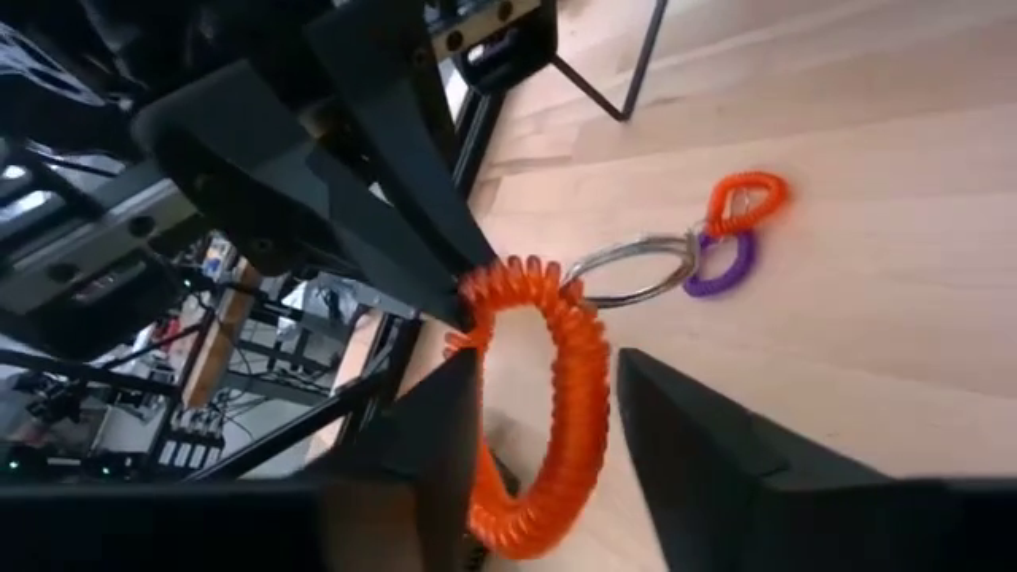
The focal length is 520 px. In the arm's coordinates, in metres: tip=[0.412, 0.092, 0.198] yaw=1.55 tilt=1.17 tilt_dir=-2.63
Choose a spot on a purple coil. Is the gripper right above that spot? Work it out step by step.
Purple coil: pixel (701, 288)
Spot straight below the gripper: (906, 489)
Error right in the image ≈ -0.068 m
Error up in the image ≈ 0.131 m
Image right, in the arm's axes = (cos(yaw), sin(yaw)) = (cos(1.55), sin(1.55)) = (0.021, 1.000)
Image up, in the arm's axes = (-sin(yaw), cos(yaw)) = (-1.000, 0.021)
Move = error right × image right + error up × image up = -0.068 × (0.021, 1.000) + 0.131 × (-1.000, 0.021) = (-0.132, -0.065) m
Goal = tip + move = (0.412, 0.092) + (-0.132, -0.065) = (0.280, 0.027) m
Distance to move = √((-0.132)² + (-0.065)²) = 0.147 m
Lined up (within 0.02 m)? 0.147 ≥ 0.02, so no
